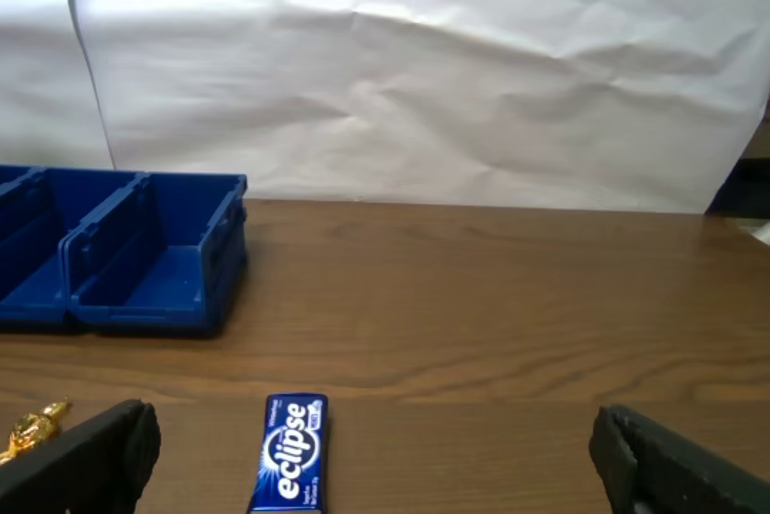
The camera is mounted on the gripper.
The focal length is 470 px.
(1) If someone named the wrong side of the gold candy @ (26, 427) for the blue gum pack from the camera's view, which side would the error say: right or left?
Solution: left
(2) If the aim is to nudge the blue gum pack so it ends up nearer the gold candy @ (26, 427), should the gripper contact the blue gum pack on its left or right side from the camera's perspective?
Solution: right
